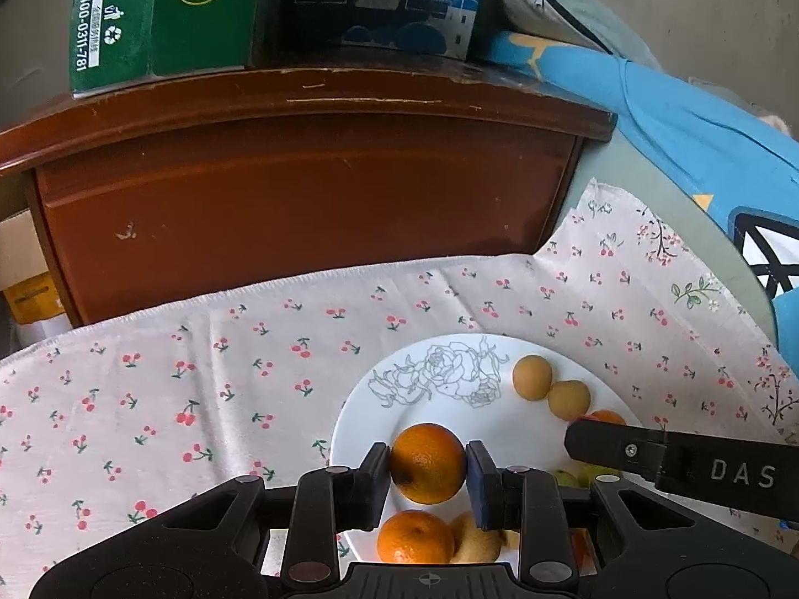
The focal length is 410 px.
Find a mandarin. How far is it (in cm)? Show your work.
Location: (427, 461)
Endpoints: (427, 423), (427, 504)
Apparent size = 504 - 423 = 81 px
Physical size ~ 3.0 cm
Depth = focal length * physical size / apparent size = 410 * 3.0 / 81 = 15.2 cm
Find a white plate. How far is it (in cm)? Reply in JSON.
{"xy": [370, 406], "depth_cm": 22.9}
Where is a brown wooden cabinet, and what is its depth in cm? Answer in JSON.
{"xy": [298, 191], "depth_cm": 25.6}
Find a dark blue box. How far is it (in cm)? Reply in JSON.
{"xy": [374, 10], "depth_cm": 34.4}
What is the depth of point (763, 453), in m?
0.129
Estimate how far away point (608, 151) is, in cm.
32.8
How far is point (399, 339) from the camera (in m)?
0.288
